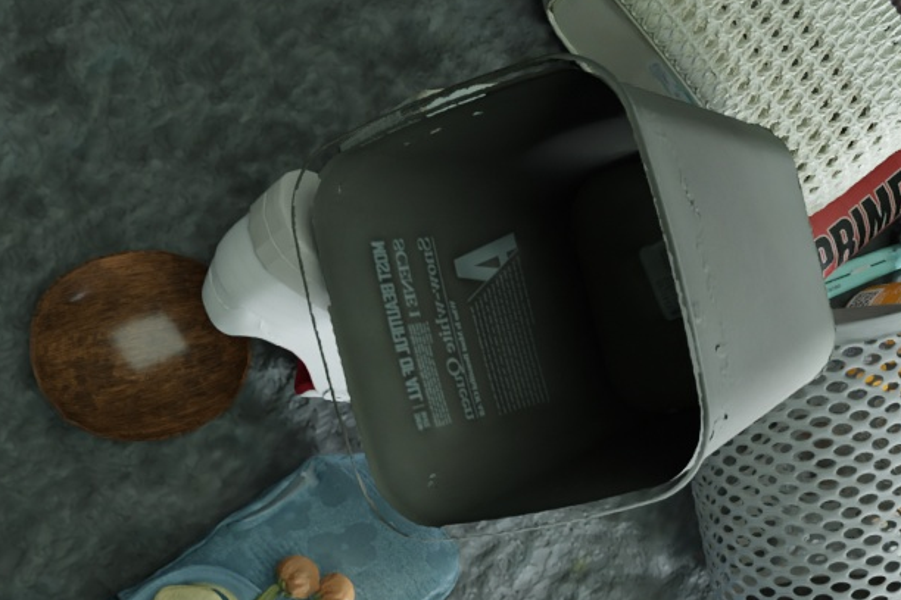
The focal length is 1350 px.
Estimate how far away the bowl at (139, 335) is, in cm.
73.2
